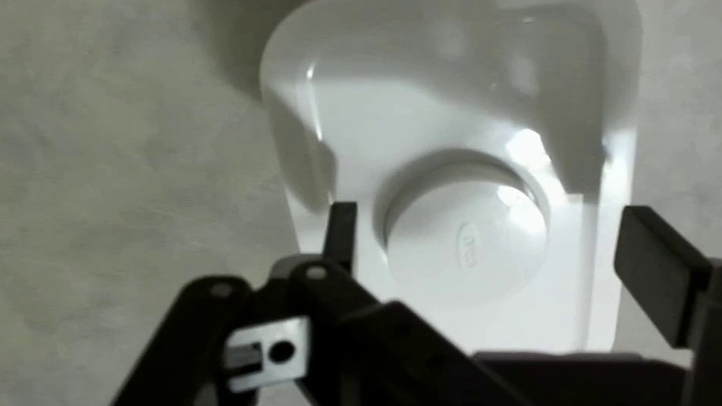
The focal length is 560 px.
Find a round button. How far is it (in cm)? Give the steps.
Location: (465, 219)
Edge pixels: (386, 247), (545, 221)
Span in pixels = √((545 - 386)² + (247 - 221)²) = 161 px
Physical span ≈ 5.3 cm
Distance from the camera = focal length × physical span / span in pixels = 560 × 5.3 / 161 = 18.4 cm
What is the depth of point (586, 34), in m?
0.16
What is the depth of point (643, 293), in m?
0.15
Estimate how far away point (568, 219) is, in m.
0.19
